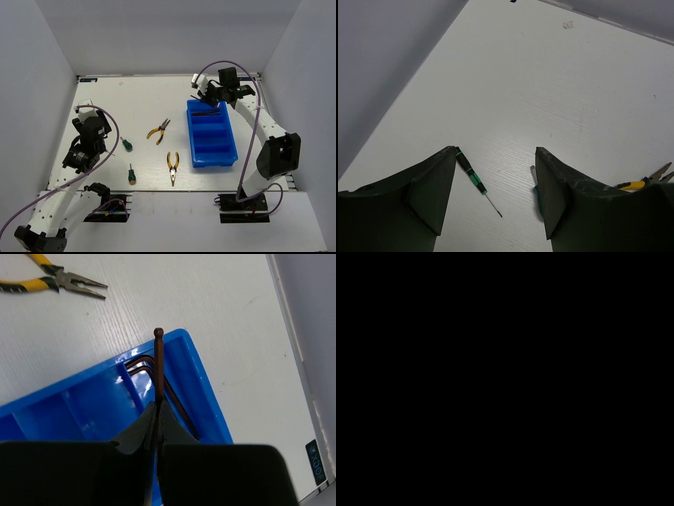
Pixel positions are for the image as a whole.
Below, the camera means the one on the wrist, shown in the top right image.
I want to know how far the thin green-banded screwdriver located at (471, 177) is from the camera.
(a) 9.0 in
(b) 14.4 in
b
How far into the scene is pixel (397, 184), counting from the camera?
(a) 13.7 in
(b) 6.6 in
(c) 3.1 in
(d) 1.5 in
c
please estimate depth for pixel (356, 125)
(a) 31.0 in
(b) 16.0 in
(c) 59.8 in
b
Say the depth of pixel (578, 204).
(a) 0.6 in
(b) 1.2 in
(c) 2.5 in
c
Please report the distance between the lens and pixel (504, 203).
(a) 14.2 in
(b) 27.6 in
a
